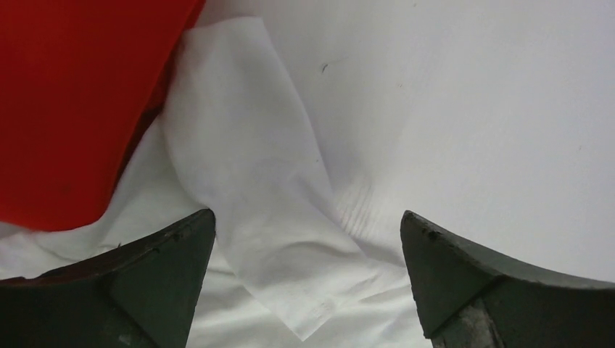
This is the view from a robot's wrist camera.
the surface at 370,15 distance to camera ... 15.3 cm
the white sleeve at 254,167 observed depth ... 14.8 cm
the surface at 530,233 camera distance ... 21.9 cm
lens-to-surface at 241,257 distance ... 15.8 cm
Euclidean the white sleeve at 254,167–the surface at 241,257 ... 4.8 cm
depth separation the red shirt at 73,101 to the surface at 230,199 ... 3.7 cm
viewer distance to the surface at 505,175 ... 20.0 cm
the surface at 552,194 distance from lens ... 21.6 cm
